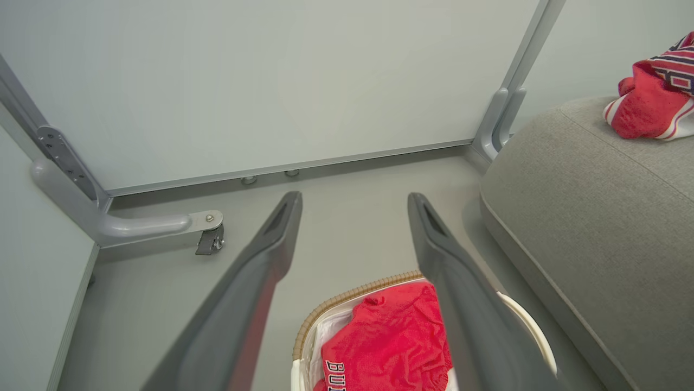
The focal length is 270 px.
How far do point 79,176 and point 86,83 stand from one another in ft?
0.637

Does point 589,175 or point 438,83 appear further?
point 438,83

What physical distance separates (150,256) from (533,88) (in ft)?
3.399

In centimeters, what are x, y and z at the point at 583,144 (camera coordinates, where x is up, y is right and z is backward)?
(6.2, 34.8, -37.7)

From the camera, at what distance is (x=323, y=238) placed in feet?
1.935

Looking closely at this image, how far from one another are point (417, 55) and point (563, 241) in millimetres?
437

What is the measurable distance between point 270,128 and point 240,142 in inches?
2.72

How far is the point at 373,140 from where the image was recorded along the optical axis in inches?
26.52

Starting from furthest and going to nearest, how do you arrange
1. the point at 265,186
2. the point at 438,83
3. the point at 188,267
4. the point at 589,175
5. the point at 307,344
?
the point at 265,186 > the point at 438,83 > the point at 188,267 > the point at 589,175 > the point at 307,344

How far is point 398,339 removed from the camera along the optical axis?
1.192ft

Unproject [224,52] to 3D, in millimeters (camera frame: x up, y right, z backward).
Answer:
(223, -208, -432)

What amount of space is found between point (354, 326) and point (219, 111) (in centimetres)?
44.1

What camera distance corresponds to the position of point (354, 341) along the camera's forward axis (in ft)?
1.086

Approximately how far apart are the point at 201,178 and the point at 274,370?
41.5 centimetres

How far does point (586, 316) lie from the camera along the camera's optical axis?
38.1 cm

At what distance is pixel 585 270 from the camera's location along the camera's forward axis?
37.2cm

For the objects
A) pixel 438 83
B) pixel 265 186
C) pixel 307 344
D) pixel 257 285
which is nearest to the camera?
pixel 257 285

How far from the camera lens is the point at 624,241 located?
32.3 cm

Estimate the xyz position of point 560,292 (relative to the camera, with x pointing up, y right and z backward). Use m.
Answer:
(-0.174, 0.347, -0.417)

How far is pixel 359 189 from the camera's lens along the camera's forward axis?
70.8 centimetres

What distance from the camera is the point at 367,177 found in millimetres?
741

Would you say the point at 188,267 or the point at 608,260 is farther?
the point at 188,267

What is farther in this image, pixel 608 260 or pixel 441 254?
pixel 608 260
